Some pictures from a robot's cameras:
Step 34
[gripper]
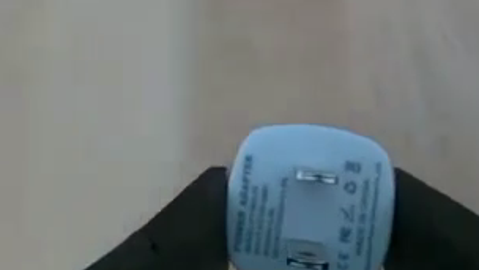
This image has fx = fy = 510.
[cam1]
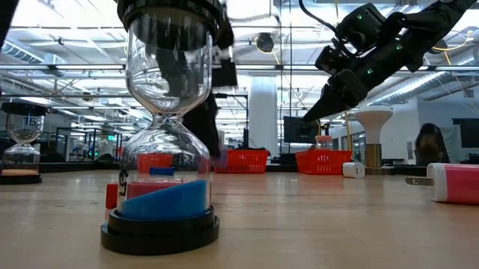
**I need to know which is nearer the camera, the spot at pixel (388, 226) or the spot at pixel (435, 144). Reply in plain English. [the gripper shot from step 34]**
The spot at pixel (388, 226), it seems.

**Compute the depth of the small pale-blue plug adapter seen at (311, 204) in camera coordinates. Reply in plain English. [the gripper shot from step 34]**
3.5 inches.

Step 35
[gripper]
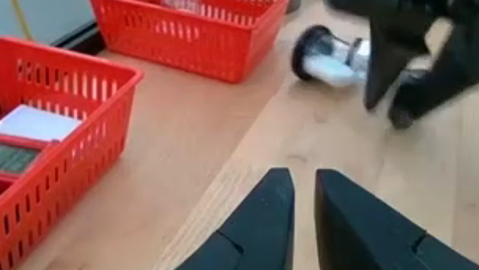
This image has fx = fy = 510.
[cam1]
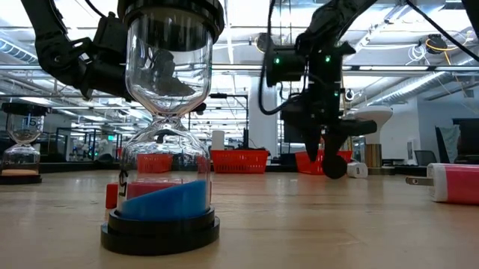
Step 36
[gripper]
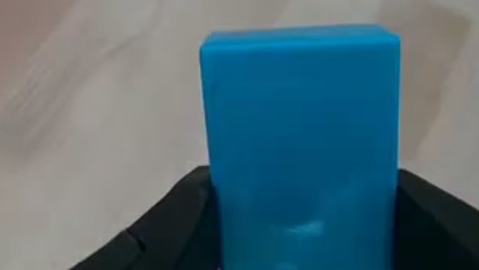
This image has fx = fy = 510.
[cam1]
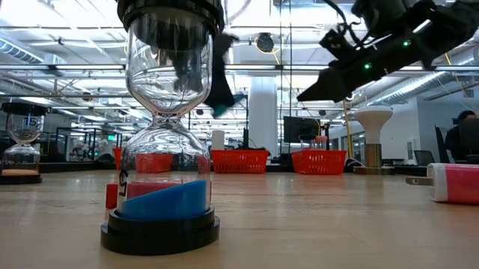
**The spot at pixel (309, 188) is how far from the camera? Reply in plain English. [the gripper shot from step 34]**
Approximately 3.5 inches.

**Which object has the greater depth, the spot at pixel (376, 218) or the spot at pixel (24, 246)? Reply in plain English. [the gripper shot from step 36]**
I'd go with the spot at pixel (24, 246).

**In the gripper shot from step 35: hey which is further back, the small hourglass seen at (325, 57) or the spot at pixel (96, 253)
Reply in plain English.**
It's the small hourglass seen at (325, 57).

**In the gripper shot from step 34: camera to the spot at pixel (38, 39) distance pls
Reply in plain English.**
Close to 6.2 inches.

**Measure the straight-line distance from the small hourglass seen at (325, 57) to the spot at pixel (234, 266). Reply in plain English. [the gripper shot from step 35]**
Around 13.6 inches, point to point.

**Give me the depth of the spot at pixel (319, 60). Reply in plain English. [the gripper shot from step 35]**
Roughly 15.5 inches from the viewpoint.

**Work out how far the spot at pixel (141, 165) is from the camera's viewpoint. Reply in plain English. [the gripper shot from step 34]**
It's roughly 5.8 inches from the lens.

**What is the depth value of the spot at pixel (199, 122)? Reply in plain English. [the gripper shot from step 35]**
I'd say 14.2 inches.

